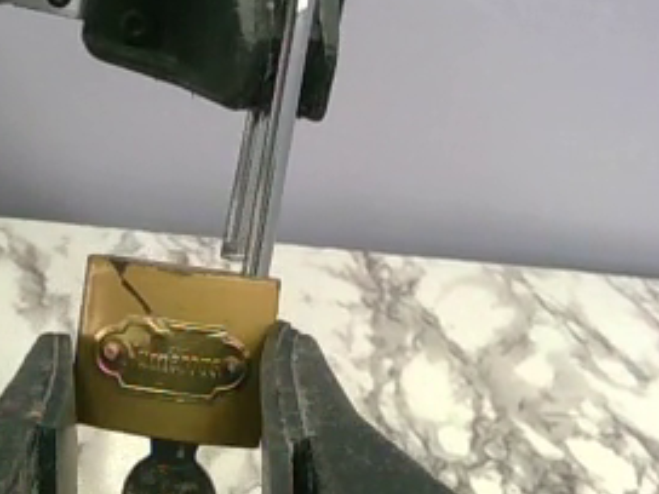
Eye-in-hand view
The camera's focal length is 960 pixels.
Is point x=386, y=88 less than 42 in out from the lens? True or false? true
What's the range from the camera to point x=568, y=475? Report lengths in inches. 25.6 in
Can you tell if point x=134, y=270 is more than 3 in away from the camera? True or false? true
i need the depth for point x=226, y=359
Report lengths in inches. 5.4 in
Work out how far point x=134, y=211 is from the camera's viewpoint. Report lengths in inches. 33.2 in
